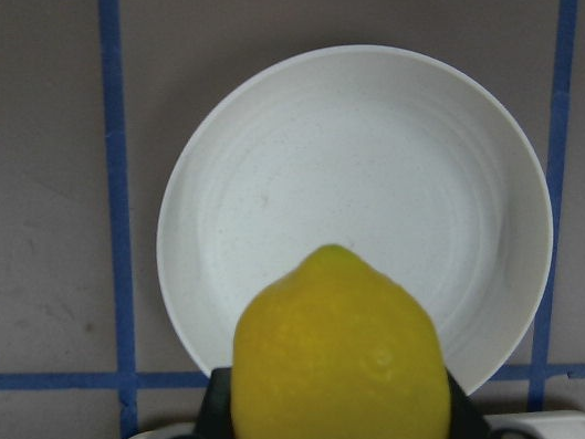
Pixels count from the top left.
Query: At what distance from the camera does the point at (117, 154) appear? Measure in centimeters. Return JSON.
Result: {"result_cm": 26.2}
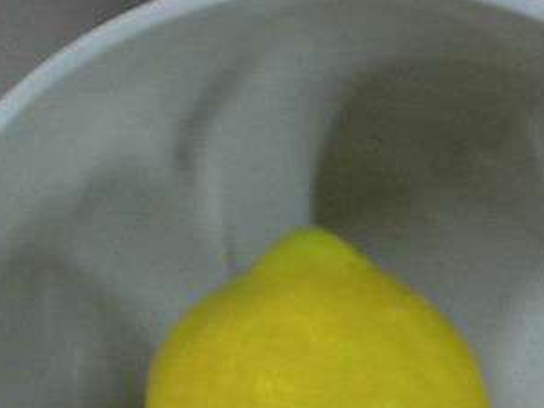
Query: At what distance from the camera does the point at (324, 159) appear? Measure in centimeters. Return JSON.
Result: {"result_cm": 19.4}
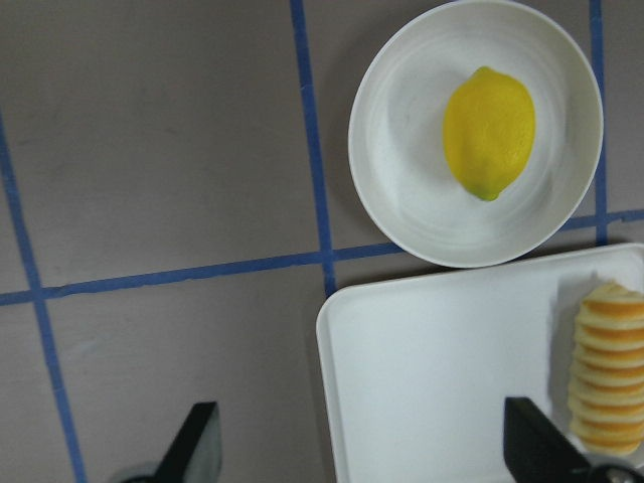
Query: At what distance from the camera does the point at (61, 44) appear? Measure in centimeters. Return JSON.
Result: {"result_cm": 34.7}
